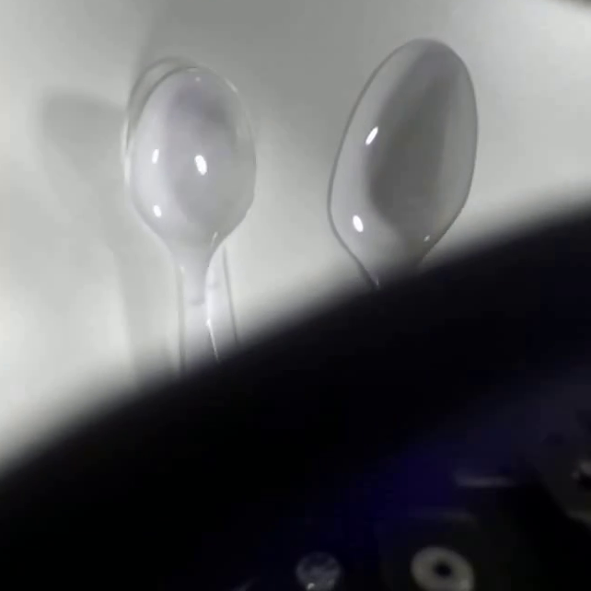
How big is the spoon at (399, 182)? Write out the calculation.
Real size ≈ 8.9 cm
Endpoints: (371, 281), (441, 43)
Apparent size = sqrt((441 - 371)^2 + (281 - 43)^2) = 248 px
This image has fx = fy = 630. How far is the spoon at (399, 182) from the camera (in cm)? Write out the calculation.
Distance = focal length * real size / apparent size = 630 * 8.9 / 248 = 22.6 cm
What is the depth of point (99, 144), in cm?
18.7
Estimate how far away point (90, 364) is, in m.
0.196
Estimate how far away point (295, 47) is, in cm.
20.4
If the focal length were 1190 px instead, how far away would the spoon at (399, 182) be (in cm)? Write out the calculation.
Distance = focal length * real size / apparent size = 1190 * 8.9 / 248 = 42.7 cm
